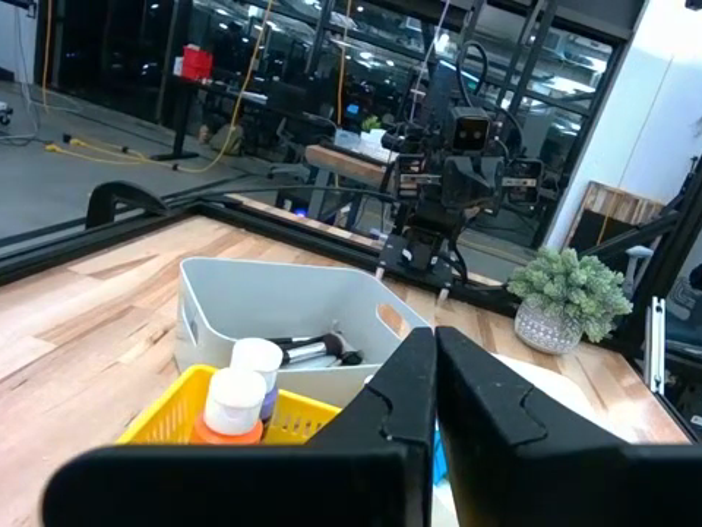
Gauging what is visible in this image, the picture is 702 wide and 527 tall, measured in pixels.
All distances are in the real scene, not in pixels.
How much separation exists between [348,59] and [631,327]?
4169 millimetres

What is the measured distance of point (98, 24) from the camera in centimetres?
514.0

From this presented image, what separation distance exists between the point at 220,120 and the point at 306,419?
5142 millimetres

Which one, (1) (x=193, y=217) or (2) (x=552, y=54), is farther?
(2) (x=552, y=54)

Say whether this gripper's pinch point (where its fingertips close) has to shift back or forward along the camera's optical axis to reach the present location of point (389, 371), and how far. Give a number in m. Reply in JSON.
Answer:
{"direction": "back", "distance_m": 0.028}

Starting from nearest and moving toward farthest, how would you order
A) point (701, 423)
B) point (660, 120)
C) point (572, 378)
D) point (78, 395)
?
point (78, 395), point (572, 378), point (701, 423), point (660, 120)

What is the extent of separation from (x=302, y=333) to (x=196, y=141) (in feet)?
16.935

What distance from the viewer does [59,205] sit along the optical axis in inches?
120.10

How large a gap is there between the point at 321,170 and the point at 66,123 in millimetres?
3863

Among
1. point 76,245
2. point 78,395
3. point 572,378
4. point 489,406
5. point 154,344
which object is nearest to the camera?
point 489,406

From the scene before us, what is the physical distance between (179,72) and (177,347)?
475.5 centimetres

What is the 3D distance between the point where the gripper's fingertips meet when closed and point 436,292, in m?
0.662

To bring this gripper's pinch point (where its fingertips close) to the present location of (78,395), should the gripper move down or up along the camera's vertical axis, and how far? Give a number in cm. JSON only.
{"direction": "down", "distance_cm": 7.3}

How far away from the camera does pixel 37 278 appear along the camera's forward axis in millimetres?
478

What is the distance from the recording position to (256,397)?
241 millimetres

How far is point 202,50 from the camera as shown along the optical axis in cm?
467.9

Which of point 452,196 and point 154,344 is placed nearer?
point 154,344

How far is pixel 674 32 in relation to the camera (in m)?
3.945

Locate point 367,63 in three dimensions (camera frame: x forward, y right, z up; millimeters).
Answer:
(4310, 162, 1811)

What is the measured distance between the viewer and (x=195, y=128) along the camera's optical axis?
516.8 centimetres

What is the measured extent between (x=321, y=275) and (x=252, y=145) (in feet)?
15.548

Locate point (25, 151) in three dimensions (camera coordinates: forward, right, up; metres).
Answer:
(3.866, -2.481, 0.857)

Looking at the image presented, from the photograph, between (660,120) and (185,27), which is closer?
(660,120)

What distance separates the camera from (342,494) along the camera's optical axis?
0.035 metres

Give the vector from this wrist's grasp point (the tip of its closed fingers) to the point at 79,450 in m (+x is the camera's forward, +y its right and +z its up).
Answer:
(0.197, -0.187, -0.095)

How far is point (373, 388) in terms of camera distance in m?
0.073

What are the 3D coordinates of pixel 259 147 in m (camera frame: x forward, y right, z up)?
(4.950, -0.916, 1.185)
